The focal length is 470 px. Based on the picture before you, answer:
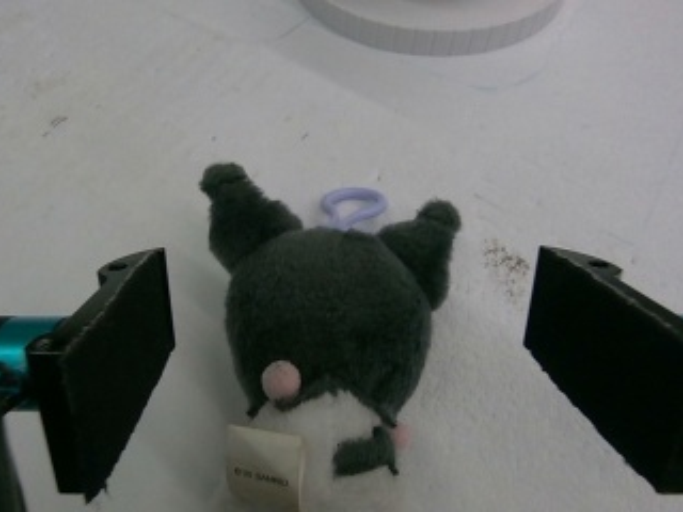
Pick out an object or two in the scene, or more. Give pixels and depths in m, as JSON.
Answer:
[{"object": "dark plush toy", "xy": [329, 310], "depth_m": 0.118}]

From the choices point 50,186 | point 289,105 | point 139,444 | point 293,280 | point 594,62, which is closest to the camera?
point 293,280

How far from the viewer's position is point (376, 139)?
0.22m

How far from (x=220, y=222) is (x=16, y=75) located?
188mm

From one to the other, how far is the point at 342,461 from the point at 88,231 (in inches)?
5.77

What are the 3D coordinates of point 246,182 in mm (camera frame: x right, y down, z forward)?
(-33, -25, 157)

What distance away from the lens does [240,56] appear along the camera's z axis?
0.25m

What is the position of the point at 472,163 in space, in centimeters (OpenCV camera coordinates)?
(5.9, -4.2, 21.6)

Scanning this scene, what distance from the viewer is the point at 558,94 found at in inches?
9.54

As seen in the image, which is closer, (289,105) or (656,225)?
(656,225)

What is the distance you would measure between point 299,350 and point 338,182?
0.357 ft

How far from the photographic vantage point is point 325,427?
4.09 inches

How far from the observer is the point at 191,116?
224 mm

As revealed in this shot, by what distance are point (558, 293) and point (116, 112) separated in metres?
0.22

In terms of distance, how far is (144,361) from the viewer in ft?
0.28

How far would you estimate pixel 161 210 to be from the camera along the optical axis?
0.632 feet

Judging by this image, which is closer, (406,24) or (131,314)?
(131,314)

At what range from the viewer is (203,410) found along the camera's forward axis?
0.15 meters
